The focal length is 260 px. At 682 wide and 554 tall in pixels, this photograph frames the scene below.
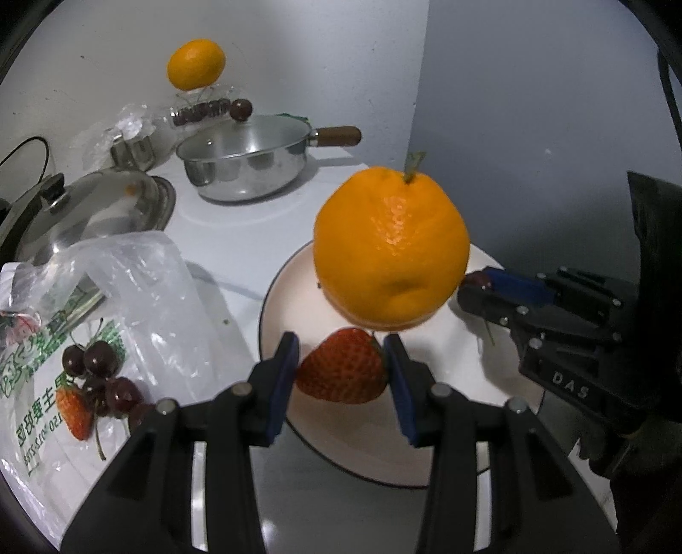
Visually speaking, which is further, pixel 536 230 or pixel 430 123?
pixel 430 123

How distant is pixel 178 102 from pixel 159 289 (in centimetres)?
36.1

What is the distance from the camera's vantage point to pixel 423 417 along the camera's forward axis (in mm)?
68

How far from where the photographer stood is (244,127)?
0.256m

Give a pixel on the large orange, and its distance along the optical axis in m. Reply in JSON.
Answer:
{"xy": [389, 246], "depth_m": 0.115}

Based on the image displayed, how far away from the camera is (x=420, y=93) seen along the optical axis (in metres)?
0.378

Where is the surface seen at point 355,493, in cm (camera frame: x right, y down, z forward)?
(0.9, 11.7, 10.4)

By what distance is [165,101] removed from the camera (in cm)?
34.9

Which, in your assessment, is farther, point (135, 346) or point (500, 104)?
point (500, 104)

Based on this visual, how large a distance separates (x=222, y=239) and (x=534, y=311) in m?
0.255

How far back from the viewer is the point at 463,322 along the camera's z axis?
0.172 meters

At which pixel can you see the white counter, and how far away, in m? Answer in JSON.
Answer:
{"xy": [238, 239], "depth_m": 0.234}

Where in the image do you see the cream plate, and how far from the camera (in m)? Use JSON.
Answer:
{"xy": [281, 307], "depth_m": 0.155}

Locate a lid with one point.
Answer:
[103, 209]

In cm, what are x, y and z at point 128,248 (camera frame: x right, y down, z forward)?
(-13.7, -1.8, 12.8)

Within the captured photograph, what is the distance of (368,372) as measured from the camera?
98 mm

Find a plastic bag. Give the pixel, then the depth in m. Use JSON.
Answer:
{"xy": [141, 298], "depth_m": 0.113}

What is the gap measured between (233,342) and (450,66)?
47.9 centimetres

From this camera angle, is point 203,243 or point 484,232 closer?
point 203,243

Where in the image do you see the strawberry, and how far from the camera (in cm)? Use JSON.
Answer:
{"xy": [343, 366], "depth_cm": 9.8}

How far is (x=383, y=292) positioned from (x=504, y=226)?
335 mm

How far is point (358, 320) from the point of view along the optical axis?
150 mm

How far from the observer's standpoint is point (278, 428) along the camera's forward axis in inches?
2.87
